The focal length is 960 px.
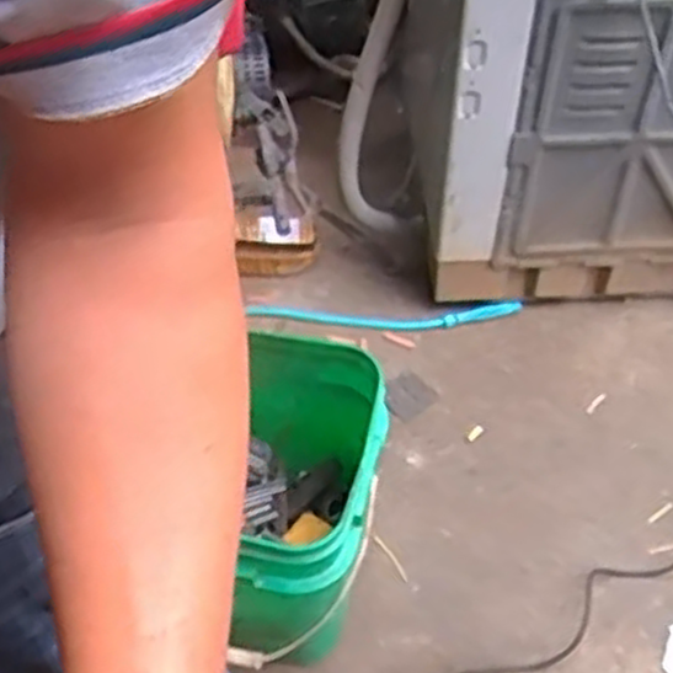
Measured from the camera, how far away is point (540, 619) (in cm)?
131.5

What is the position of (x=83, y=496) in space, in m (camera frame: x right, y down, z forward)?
(-0.085, 0.054, 0.317)

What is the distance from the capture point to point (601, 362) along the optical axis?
1635 mm

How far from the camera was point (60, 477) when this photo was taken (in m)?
0.321

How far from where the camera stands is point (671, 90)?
4.362 ft

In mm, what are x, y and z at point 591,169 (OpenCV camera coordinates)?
(379, -249, 1443)

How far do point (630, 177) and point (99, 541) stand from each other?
1.305m

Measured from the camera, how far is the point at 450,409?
155.7cm

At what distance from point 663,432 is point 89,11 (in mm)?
1443

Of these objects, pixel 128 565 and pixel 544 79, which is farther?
pixel 544 79

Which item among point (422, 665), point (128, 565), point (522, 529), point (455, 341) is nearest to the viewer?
point (128, 565)

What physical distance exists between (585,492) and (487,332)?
34.0 cm

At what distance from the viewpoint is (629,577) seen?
4.457 ft

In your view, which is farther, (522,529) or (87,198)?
(522,529)

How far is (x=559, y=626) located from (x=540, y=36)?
2.604 ft

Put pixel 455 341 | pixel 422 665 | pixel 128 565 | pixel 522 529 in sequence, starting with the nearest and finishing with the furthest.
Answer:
pixel 128 565, pixel 422 665, pixel 522 529, pixel 455 341

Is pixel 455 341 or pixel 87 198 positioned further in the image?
pixel 455 341

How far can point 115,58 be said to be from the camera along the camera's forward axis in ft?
0.892

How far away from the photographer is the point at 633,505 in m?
1.432

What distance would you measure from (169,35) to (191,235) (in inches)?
3.19

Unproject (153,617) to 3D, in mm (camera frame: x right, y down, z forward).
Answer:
(-61, 93, 315)

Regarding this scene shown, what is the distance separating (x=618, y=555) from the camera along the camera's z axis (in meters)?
1.379

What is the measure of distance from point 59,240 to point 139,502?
3.69 inches
